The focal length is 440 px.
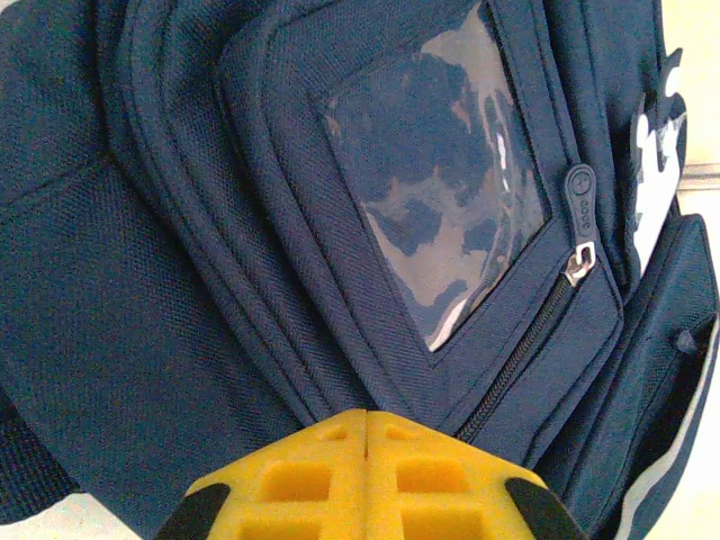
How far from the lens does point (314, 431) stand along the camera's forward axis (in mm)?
81

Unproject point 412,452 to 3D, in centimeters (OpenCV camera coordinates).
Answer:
(0.8, 3.0, 7.2)

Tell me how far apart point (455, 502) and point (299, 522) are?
0.83 inches

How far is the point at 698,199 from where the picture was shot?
604 mm

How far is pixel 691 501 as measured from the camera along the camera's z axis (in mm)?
546

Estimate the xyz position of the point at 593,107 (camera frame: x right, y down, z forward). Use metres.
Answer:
(0.115, -0.080, 0.216)

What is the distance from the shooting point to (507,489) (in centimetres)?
6.1

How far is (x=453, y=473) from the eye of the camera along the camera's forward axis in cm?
7.0

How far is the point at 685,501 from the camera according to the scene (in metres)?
0.55

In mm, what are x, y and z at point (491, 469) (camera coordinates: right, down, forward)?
(20, 30, 67)

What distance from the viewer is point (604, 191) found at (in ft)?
0.76

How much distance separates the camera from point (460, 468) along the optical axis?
0.227 ft

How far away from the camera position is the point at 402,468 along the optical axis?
2.78 inches
